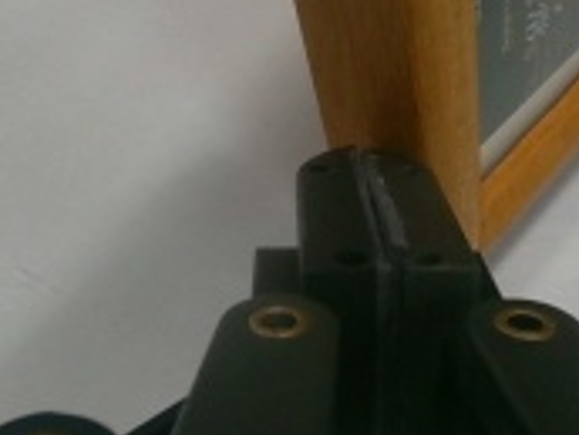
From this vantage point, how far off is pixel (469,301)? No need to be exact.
0.08 meters
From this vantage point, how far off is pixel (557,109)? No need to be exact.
0.12 meters
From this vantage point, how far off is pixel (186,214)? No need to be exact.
0.13 meters
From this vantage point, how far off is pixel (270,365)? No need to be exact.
0.07 meters
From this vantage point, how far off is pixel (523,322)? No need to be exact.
0.07 meters
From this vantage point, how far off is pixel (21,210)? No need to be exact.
0.13 meters
